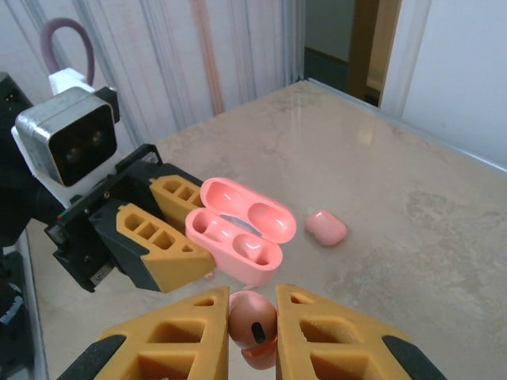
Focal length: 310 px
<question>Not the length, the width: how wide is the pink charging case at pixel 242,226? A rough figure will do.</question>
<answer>6 cm.</answer>
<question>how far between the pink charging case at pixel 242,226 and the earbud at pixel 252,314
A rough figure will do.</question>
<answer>10 cm.</answer>
